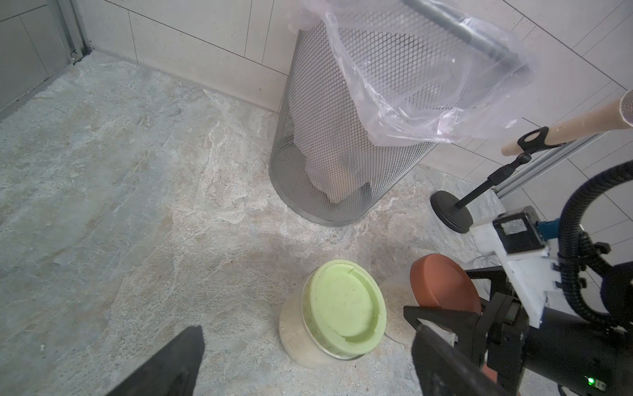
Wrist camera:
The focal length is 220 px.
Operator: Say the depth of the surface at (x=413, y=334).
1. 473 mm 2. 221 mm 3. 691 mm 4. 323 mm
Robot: 4
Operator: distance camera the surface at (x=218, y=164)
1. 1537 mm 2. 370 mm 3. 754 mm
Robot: 2
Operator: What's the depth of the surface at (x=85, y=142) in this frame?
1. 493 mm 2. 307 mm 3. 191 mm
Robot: 2
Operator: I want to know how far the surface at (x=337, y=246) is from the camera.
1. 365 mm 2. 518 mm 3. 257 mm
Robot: 1
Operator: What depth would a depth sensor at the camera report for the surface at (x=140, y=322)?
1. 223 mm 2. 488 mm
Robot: 1
